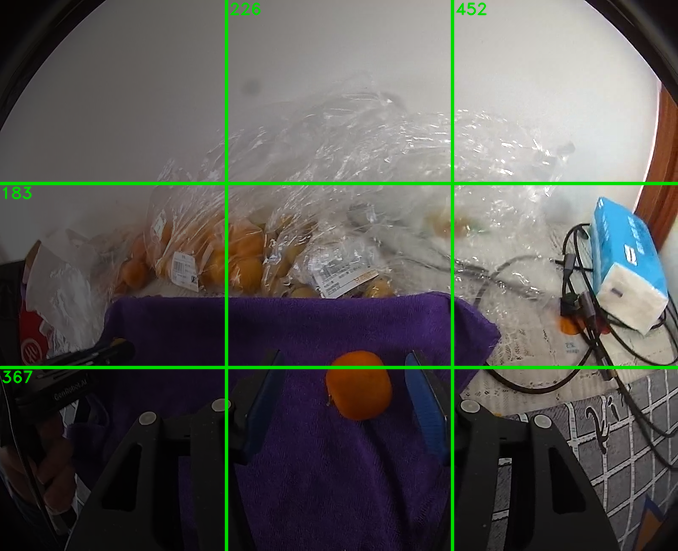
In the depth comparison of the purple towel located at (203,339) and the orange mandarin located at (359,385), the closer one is the orange mandarin.
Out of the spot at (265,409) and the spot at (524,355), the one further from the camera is the spot at (524,355).
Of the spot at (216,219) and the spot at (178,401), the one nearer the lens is the spot at (178,401).
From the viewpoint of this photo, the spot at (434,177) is 18.6 cm away.
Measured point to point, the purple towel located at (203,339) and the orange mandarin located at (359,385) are 15.0 cm apart.
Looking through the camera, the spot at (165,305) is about 20.5 cm away.
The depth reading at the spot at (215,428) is 6.2 cm.
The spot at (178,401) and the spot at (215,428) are 15.8 cm apart.
